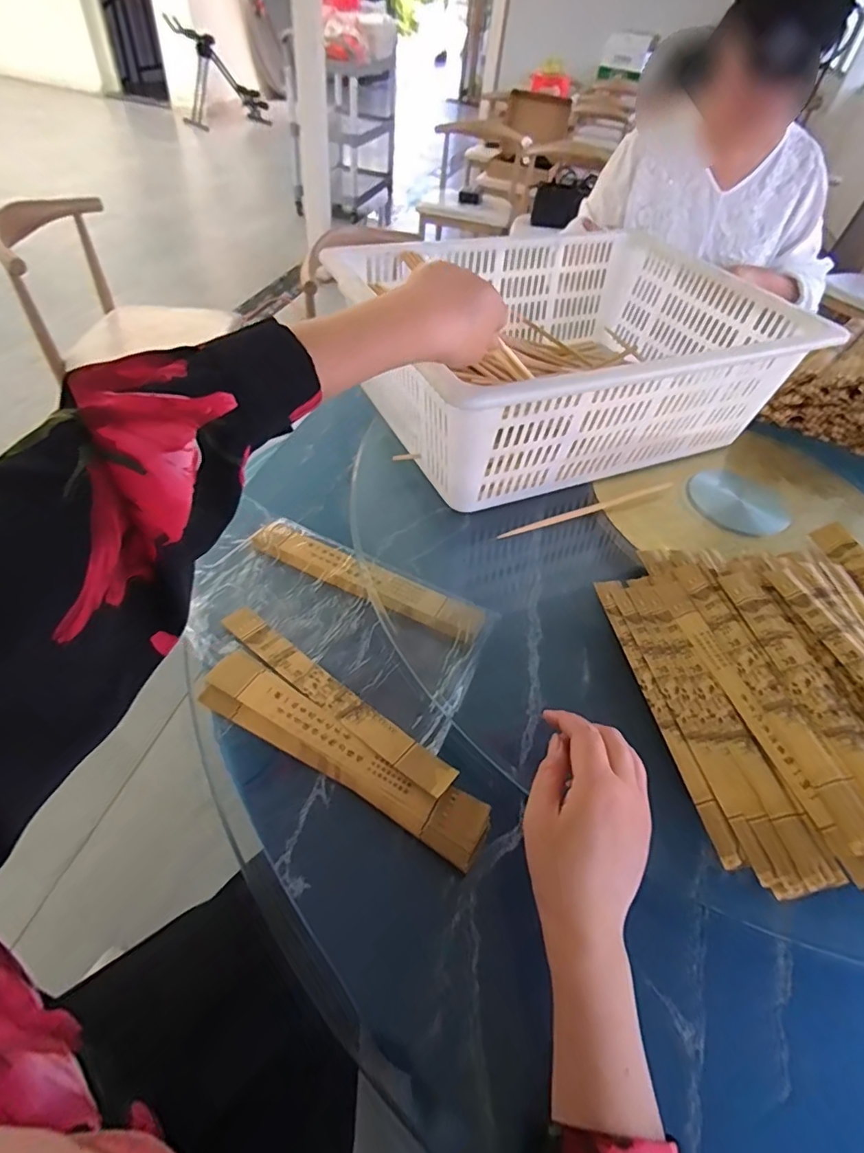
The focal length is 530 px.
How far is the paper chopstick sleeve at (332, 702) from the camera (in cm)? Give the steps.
Edges: (228, 616), (448, 787)
True span ≈ 24.4 cm
Apparent span = √((448 − 228)² + (787 − 616)²) = 279 px
Distance from the camera = focal length × true span / apparent span = 530 × 24.4 / 279 = 46.4 cm
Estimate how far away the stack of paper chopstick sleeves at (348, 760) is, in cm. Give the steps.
Edges: (210, 670), (480, 843)
True span ≈ 25.9 cm
Apparent span = √((480 − 210)² + (843 − 670)²) = 321 px
Distance from the camera = focal length × true span / apparent span = 530 × 25.9 / 321 = 42.8 cm
